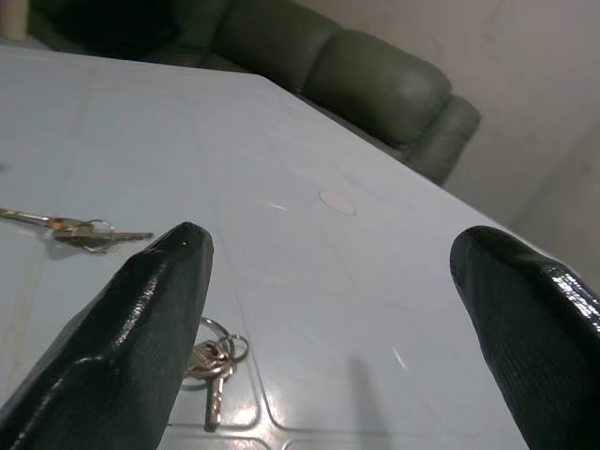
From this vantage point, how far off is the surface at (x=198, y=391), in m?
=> 0.181
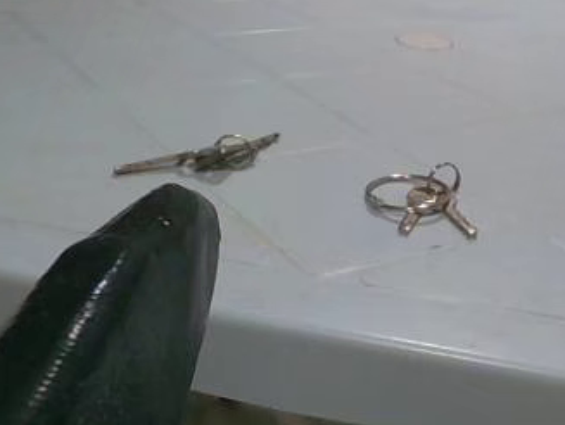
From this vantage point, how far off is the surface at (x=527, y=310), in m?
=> 0.272
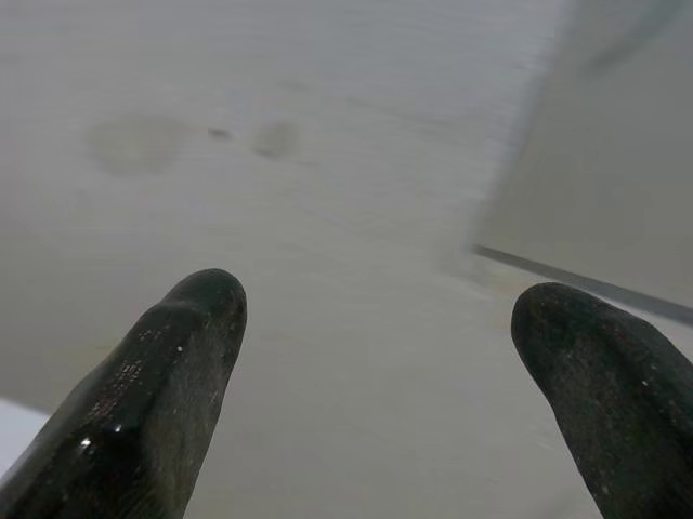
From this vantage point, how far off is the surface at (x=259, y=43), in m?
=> 0.278
